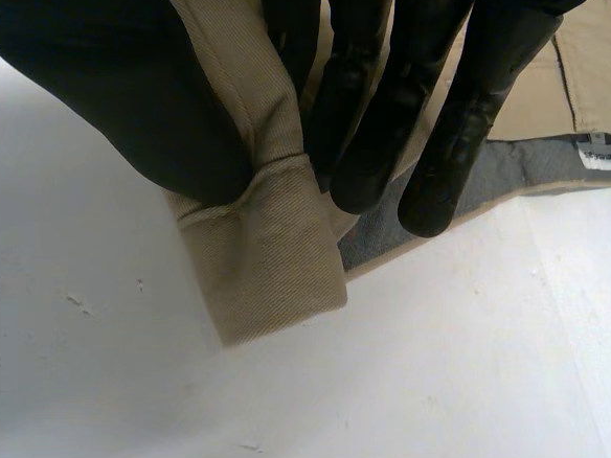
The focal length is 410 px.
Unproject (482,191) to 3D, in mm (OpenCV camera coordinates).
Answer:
(86, -18, 200)

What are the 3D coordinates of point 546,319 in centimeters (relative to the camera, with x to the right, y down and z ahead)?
(11.8, 4.4, 20.2)

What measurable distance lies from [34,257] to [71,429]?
0.056 m

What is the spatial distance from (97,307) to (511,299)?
0.176 metres

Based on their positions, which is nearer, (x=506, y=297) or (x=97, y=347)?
(x=97, y=347)

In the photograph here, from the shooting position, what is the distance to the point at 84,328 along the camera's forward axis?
0.134 metres

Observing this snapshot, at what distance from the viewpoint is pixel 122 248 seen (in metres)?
0.141

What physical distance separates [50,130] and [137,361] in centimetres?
8.4

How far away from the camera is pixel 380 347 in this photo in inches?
6.53

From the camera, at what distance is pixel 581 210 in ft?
0.748

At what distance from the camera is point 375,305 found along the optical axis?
0.548 ft

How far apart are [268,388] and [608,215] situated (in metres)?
0.217

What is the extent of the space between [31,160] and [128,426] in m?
0.094

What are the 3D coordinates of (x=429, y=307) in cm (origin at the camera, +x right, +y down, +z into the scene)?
(5.2, 3.3, 17.5)

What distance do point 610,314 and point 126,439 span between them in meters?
0.242

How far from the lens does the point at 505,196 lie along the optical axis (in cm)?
20.5

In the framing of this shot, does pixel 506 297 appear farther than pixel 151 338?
Yes

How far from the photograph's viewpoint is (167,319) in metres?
0.143

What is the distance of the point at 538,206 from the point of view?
0.213 meters

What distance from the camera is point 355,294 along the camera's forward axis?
0.165 meters
